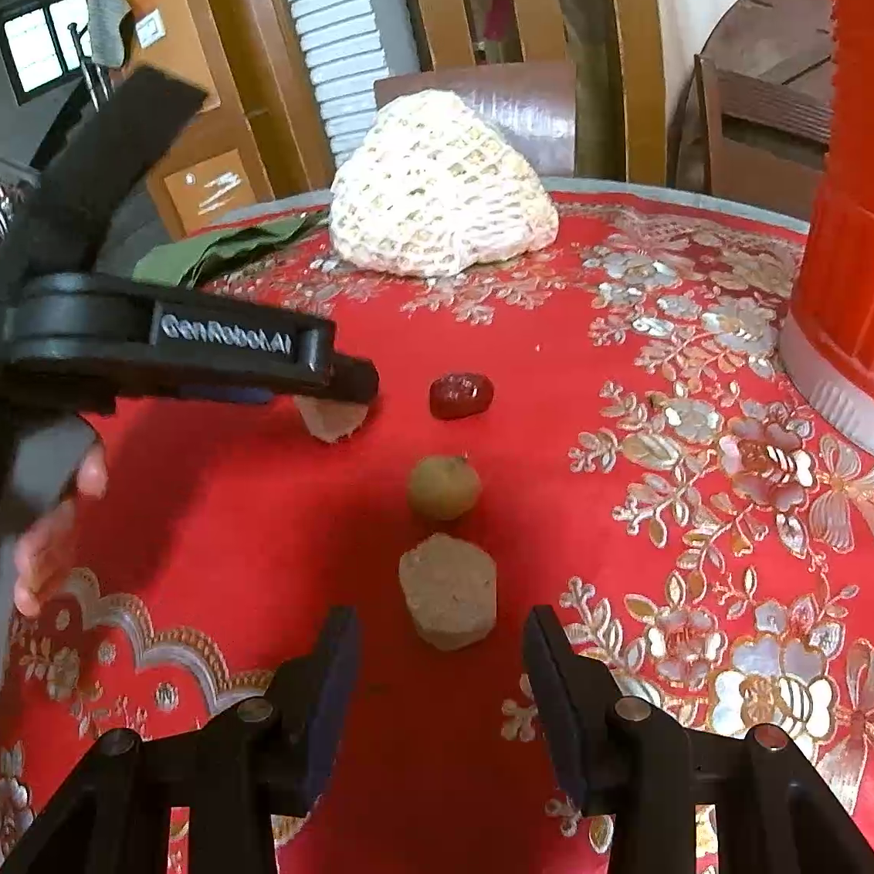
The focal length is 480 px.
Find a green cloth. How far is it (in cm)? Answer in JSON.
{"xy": [191, 261], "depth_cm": 36.7}
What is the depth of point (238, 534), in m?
0.191
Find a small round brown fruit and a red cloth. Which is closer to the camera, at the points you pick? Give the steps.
Small round brown fruit: pixel (445, 484), depth ≈ 16.3 cm
Red cloth: pixel (749, 571), depth ≈ 14.1 cm
Depths: 14.1 < 16.3
Answer: red cloth
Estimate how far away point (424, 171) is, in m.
0.249
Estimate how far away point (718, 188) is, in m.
0.549
